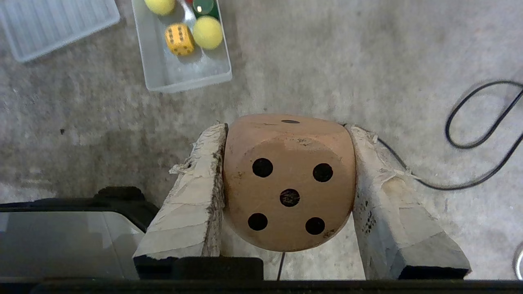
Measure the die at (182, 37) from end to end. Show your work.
Physical size ≈ 5.5 cm
Opposite edges: (166, 43), (191, 35)
Size in the image = sqrt((191 - 166)^2 + (43 - 35)^2) = 26 px
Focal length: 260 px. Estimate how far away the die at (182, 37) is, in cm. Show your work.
Depth = focal length * physical size / size in the image = 260 * 5.5 / 26 = 55.0 cm
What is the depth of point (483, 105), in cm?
56.7
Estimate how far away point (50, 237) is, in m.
0.36
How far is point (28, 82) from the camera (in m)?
0.63
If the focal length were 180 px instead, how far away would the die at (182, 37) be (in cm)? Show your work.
Depth = focal length * physical size / size in the image = 180 * 5.5 / 26 = 38.1 cm
